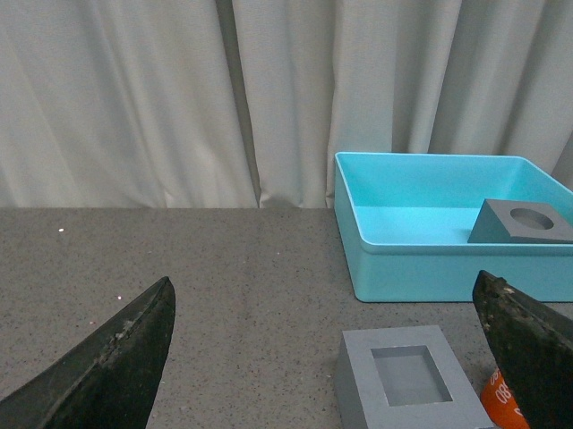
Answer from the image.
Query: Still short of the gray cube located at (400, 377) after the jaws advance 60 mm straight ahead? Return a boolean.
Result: true
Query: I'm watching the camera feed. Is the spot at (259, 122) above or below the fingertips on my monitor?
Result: The spot at (259, 122) appears above the fingertips in the shot.
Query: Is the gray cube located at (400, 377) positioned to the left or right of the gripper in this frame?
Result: The gray cube located at (400, 377)? right.
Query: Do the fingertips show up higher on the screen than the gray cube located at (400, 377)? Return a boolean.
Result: True.
